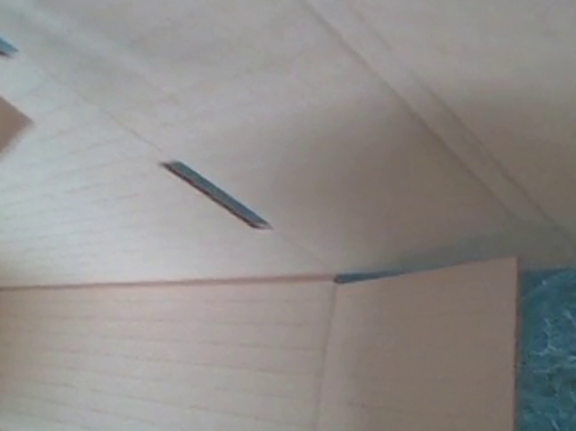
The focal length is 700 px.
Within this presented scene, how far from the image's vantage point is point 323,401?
0.111 meters

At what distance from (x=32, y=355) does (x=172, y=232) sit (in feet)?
0.279

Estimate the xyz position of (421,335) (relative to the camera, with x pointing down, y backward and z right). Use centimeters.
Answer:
(1.7, -9.9, 1.9)

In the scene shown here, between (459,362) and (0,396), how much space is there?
0.145 m

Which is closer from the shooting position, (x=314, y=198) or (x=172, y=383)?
(x=314, y=198)

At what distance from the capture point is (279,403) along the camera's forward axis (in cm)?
11.9

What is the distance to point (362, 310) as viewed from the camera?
0.361 feet

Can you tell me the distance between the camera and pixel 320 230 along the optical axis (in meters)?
0.105

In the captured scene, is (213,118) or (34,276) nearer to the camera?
(213,118)

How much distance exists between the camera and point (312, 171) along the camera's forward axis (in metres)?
0.087

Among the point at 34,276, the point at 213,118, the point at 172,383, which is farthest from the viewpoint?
the point at 34,276

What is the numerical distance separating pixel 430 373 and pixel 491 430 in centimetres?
1.3

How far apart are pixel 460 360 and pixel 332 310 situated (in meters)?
0.029

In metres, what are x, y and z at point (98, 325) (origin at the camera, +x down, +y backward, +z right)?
(0.026, -0.169, -0.045)

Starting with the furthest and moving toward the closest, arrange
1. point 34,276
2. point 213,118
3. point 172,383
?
point 34,276 > point 172,383 > point 213,118

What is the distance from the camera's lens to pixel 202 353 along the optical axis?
0.138m

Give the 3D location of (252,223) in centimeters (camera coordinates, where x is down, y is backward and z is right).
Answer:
(0.1, -11.0, -0.5)

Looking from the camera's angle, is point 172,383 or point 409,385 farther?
point 172,383

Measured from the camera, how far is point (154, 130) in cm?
8.9

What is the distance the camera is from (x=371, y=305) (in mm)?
109

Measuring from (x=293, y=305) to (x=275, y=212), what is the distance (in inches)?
1.05

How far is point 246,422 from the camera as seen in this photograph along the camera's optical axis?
123 mm

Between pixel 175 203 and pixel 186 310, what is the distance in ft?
0.136
